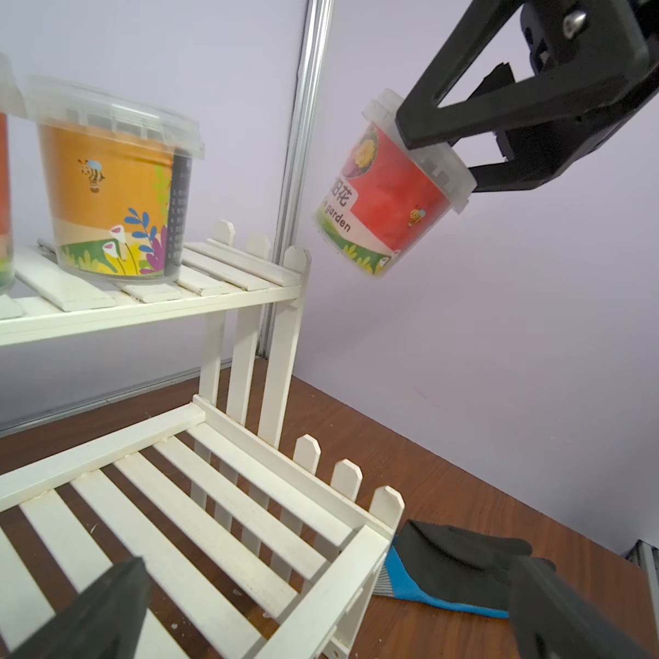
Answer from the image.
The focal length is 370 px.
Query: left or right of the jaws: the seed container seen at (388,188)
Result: right
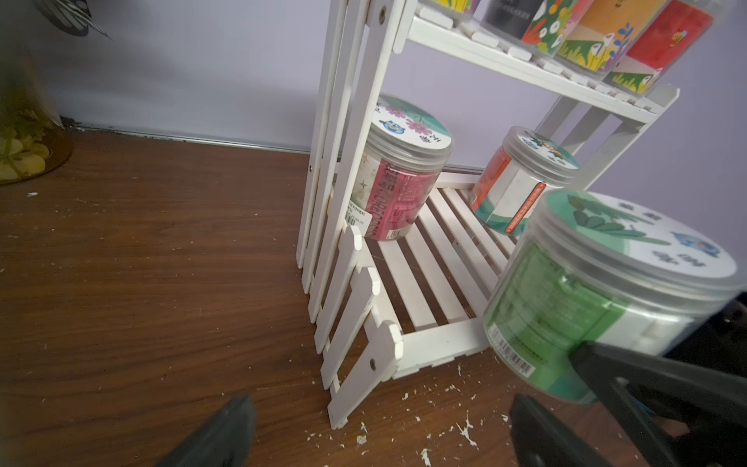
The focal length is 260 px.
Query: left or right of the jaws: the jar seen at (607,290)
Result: right
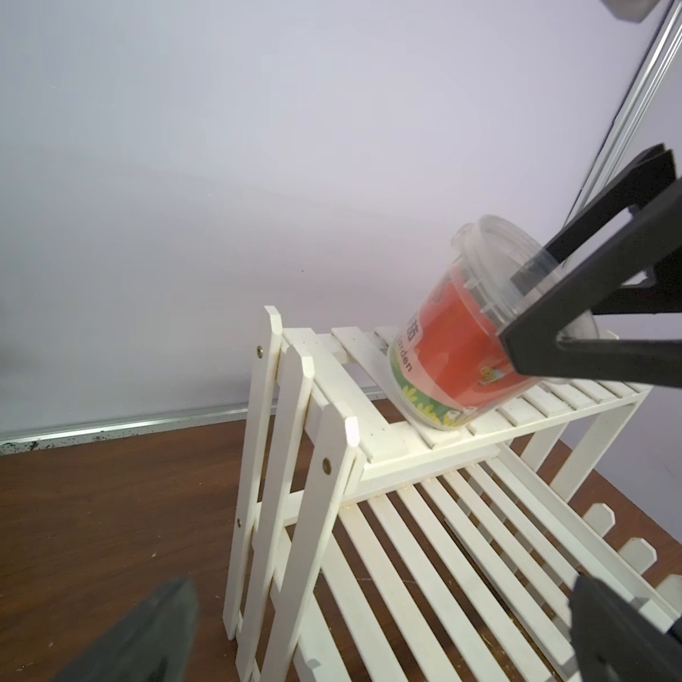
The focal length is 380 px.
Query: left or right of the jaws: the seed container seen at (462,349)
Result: right
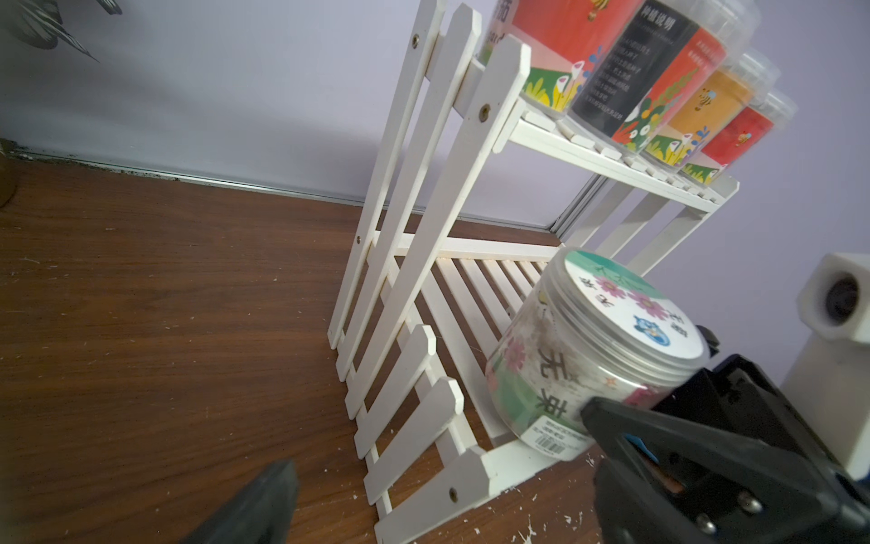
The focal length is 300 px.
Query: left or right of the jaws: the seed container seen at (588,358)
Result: right
